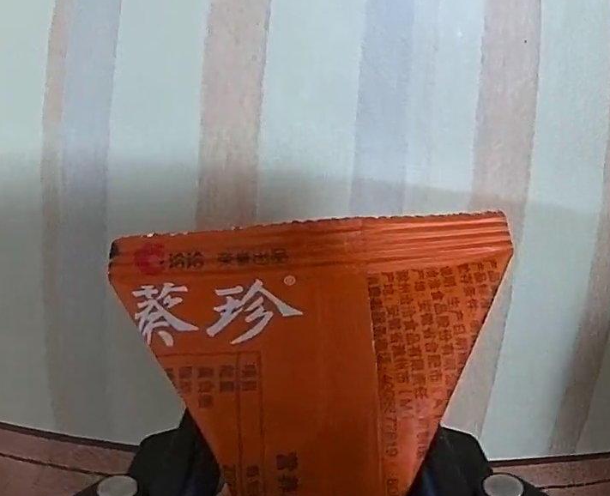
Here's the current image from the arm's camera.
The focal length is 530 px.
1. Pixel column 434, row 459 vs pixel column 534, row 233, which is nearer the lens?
pixel column 434, row 459
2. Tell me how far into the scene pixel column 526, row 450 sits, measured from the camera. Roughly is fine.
around 7 inches
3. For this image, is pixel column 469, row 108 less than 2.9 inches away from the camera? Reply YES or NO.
NO
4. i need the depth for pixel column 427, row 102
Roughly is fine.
around 6 inches
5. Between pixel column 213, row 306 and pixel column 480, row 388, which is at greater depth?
pixel column 480, row 388
